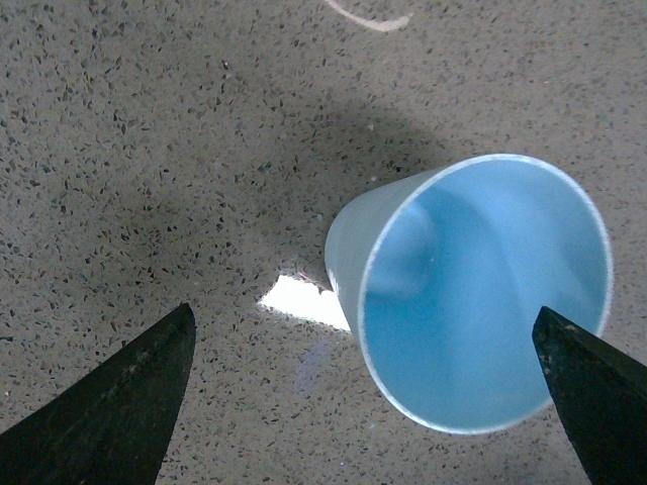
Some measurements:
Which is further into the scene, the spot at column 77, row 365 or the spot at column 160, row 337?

Farther: the spot at column 77, row 365

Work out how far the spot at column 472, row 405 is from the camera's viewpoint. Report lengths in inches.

Depth: 4.7 in.

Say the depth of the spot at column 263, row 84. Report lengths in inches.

It's about 6.5 in away.

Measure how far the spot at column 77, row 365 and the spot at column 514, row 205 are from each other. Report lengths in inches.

~7.0 in

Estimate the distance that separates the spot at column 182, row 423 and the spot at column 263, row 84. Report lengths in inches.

My estimate is 6.0 in.

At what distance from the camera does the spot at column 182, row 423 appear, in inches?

7.0 in.

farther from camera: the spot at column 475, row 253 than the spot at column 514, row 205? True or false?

true

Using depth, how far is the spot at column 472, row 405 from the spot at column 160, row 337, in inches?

~3.6 in

